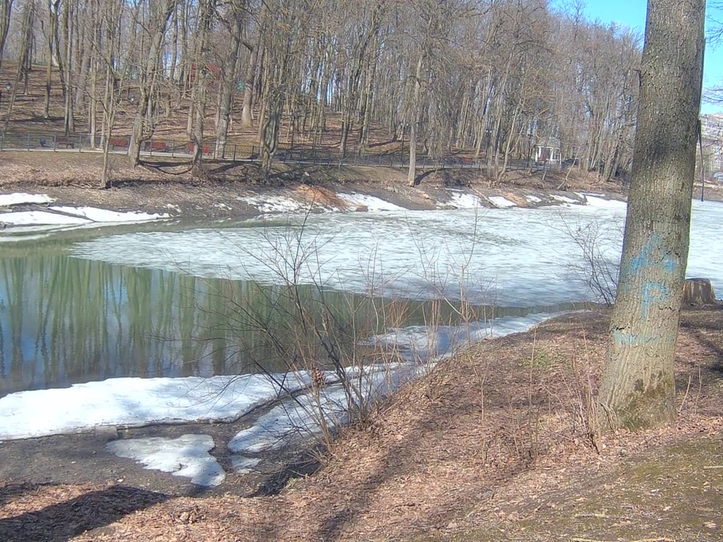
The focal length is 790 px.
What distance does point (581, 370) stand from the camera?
8120mm

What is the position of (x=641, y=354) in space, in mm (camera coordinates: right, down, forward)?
(1964, 590, 5543)

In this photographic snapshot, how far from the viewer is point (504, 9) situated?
46977 mm

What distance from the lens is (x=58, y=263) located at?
776 inches

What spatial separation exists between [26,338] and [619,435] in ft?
33.5

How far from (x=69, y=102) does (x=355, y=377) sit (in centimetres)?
3471

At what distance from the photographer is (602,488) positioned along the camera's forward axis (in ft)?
15.3

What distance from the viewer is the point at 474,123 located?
7175 cm

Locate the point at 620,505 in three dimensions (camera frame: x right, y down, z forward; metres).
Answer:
(1.42, 1.28, 4.32)

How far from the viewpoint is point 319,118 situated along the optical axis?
1999 inches

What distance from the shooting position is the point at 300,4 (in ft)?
119

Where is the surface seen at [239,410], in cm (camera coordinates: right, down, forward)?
(-150, 172, 967)

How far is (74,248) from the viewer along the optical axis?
72.1ft

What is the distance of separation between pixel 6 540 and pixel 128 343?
7916mm

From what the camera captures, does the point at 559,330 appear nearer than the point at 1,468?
No

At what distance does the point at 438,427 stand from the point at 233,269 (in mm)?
12480

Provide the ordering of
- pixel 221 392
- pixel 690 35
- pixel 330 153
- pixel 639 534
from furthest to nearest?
pixel 330 153 > pixel 221 392 > pixel 690 35 > pixel 639 534

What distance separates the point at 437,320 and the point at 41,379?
19.5ft

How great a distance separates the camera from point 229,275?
17.3m

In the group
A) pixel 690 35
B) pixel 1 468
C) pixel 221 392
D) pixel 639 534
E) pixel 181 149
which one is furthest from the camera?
pixel 181 149

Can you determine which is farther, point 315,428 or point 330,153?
point 330,153

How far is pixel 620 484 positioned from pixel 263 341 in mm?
6956

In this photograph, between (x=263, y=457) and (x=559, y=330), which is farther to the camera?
(x=559, y=330)
